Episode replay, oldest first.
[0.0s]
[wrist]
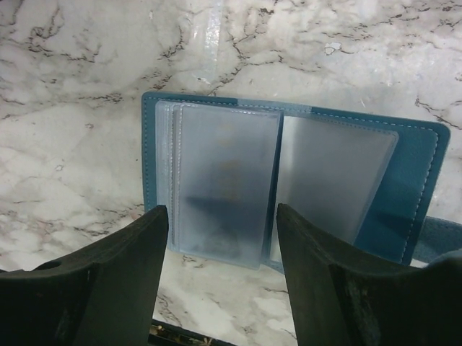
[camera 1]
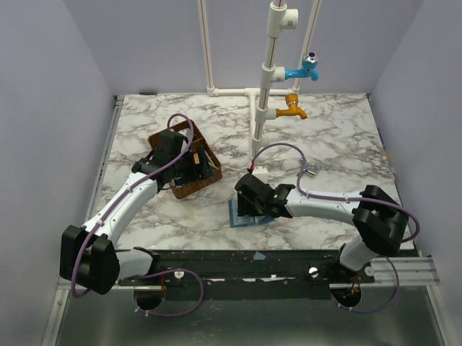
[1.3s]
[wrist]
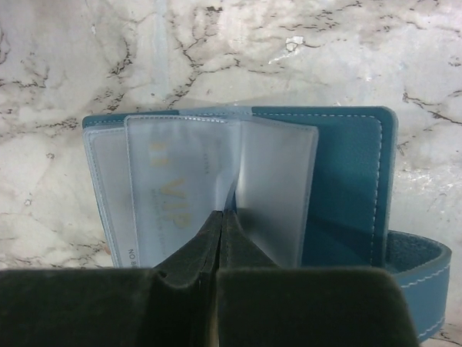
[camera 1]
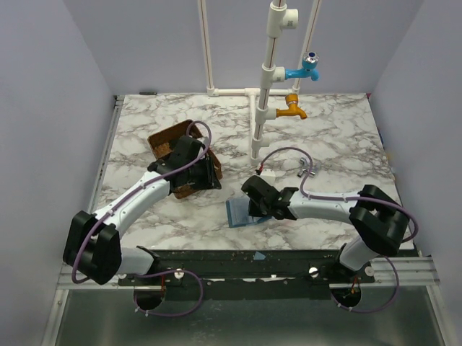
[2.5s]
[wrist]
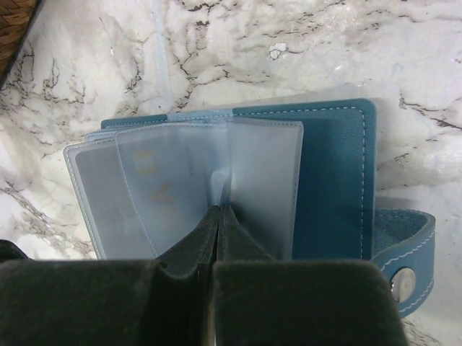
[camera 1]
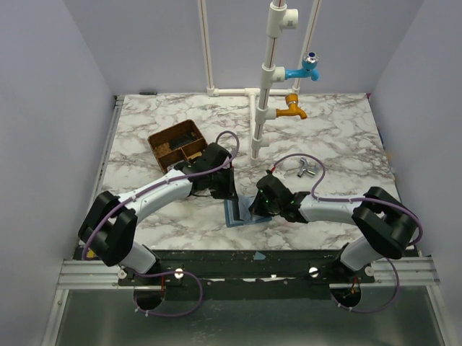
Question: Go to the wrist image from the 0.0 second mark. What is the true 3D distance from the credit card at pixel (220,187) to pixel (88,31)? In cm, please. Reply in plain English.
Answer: Approximately 12.1 centimeters.

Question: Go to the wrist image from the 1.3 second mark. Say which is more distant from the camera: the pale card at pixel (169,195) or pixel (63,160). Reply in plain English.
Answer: It's pixel (63,160).

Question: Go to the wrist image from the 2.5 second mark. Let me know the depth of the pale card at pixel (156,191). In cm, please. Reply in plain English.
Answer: 13.5 centimeters, roughly.

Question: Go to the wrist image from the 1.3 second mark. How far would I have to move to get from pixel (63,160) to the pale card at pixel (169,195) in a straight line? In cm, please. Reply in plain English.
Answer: They're about 8.4 centimeters apart.

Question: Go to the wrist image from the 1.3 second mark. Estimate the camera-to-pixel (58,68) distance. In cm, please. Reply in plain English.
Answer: That's 16.3 centimeters.

